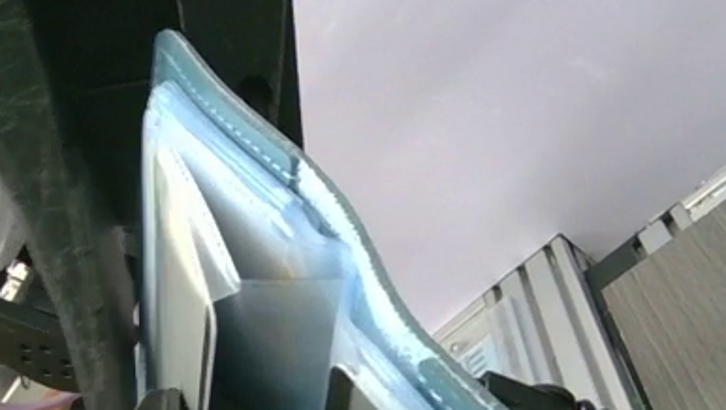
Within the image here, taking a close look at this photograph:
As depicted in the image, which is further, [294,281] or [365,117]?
[365,117]

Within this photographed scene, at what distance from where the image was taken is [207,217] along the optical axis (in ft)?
0.403

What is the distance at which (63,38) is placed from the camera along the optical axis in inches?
6.74

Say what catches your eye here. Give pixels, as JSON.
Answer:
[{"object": "credit card", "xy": [175, 290]}]

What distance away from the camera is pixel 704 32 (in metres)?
0.687

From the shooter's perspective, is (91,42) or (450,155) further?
(450,155)

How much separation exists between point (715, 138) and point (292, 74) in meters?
0.625

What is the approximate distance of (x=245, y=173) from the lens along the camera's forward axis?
0.120 m

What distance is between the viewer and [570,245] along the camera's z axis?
0.776m

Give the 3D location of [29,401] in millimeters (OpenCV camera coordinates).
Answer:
(-243, 142, 553)

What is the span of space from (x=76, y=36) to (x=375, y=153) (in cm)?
55.9

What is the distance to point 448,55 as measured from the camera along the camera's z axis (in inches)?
26.89

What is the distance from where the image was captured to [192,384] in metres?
0.128

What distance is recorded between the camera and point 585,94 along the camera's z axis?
70.8 centimetres

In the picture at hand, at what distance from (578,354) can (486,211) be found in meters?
0.161

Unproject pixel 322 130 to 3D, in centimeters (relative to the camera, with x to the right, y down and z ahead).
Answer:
(-3.7, -6.2, 71.2)

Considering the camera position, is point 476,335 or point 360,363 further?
point 476,335

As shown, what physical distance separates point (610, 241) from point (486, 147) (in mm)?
153
